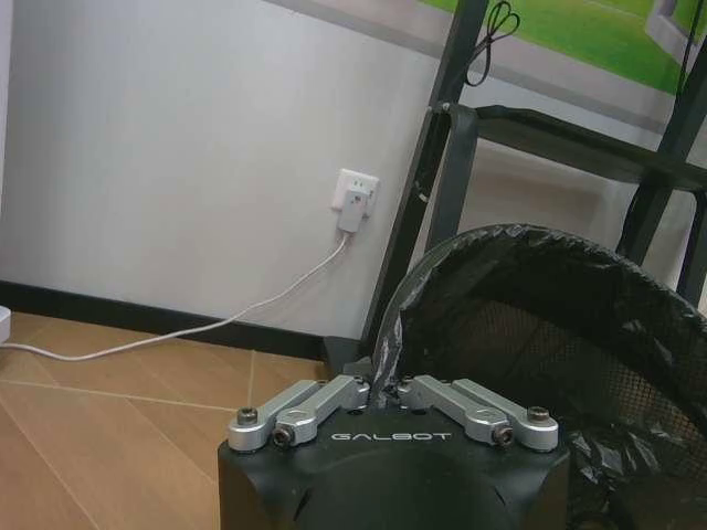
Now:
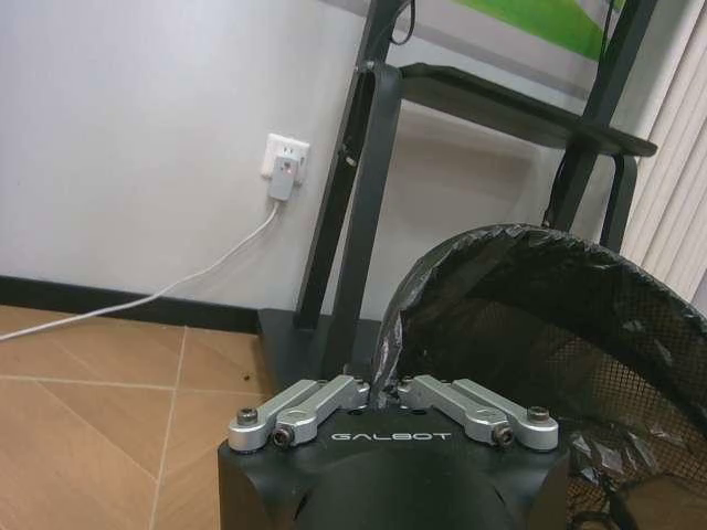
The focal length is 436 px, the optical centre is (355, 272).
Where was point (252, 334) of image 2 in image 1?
[317, 360]
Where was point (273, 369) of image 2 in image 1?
hidden
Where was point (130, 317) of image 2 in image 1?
[207, 340]
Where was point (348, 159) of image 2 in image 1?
[421, 195]
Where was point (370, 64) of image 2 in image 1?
[446, 105]
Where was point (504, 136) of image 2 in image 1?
[573, 171]
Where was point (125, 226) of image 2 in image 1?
[205, 254]
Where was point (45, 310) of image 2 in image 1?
[131, 330]
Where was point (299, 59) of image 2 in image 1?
[373, 99]
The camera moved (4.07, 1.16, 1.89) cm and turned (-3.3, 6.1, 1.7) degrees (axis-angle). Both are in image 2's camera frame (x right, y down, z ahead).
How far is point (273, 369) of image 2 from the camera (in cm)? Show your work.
Match in image 1: hidden, so can't triangulate
Depth ≈ 70.4 cm
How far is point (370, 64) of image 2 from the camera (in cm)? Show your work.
Match in image 1: (446, 105)
Lens distortion: small
Without the rotation = (446, 105) rotated by (3.3, -6.1, -1.7) degrees = (395, 76)
Disparity in x = 395 − 370 = 25 px
Pixels from centre = 395 − 355 = 40 px
Depth = (focal length × move right − pixels from centre × move ahead) ÷ disparity = (436 × 4.07 − 40 × 1.89) ÷ 25 = (1774.52 − 75.6) ÷ 25 = 1698.92 ÷ 25 = 68.0 cm
